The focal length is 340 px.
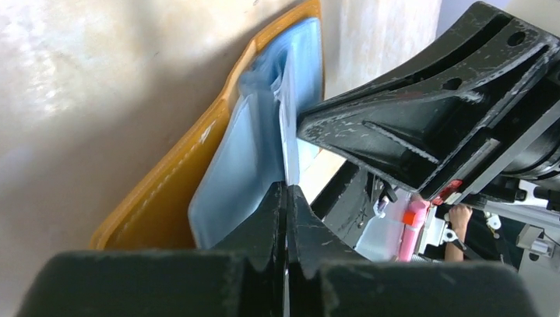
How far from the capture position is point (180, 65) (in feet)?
0.38

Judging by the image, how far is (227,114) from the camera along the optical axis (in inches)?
4.99

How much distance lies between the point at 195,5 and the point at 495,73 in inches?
5.26

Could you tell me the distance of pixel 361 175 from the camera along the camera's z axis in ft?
1.22

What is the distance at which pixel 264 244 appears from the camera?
0.267 feet

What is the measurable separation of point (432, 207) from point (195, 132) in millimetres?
1443

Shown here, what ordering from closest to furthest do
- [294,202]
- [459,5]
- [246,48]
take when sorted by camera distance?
[294,202]
[246,48]
[459,5]

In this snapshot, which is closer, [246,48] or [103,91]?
[103,91]

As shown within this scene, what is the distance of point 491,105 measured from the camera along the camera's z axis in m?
0.16

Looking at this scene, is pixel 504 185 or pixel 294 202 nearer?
pixel 294 202

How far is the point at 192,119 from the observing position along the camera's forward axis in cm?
12.8

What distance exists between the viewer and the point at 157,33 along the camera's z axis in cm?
10.5

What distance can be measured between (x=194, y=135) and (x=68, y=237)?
48 millimetres

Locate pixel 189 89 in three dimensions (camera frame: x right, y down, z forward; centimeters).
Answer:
(-3.3, -2.5, 12.2)

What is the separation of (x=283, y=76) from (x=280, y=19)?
1.17 inches

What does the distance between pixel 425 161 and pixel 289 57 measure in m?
0.10

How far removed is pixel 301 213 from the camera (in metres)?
0.10

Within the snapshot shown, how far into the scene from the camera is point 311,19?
17.3cm

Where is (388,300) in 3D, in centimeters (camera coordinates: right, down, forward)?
(1.0, 1.3, 3.1)

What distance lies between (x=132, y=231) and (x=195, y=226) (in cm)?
1.9

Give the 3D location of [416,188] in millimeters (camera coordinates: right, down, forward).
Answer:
(79, 17, 194)

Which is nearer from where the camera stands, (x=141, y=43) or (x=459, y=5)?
(x=141, y=43)

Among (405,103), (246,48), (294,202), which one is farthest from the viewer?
(405,103)
